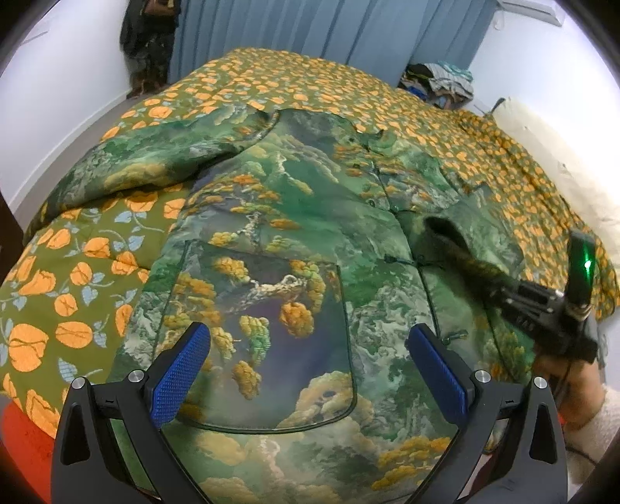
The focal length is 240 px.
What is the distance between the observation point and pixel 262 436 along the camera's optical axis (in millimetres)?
115

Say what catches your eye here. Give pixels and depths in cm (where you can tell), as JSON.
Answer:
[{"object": "green bedspread", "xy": [69, 279]}, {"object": "big green jacket", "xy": [279, 240], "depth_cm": 22.2}]

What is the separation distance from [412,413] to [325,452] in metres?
0.07

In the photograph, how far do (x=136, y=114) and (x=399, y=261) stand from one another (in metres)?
0.55

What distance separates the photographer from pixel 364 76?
1.15 m

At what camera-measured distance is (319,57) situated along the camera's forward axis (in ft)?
5.12

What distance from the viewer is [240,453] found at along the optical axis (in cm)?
10.4

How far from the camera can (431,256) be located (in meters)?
0.25

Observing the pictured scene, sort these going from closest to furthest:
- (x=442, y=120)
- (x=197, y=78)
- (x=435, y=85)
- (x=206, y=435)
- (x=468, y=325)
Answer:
(x=206, y=435)
(x=468, y=325)
(x=197, y=78)
(x=442, y=120)
(x=435, y=85)

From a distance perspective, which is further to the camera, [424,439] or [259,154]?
[259,154]

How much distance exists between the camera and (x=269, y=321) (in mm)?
169

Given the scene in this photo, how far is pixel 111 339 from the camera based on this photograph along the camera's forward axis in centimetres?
14.6

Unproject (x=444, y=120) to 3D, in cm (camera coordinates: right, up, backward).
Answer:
(85.0, 85.9, -113.4)

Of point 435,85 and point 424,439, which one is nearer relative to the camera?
point 424,439

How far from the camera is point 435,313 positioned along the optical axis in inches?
8.23

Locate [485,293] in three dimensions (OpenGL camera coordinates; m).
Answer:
(0.193, -0.039, -0.207)

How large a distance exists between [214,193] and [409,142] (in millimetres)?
470

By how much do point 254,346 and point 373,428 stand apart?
0.10m
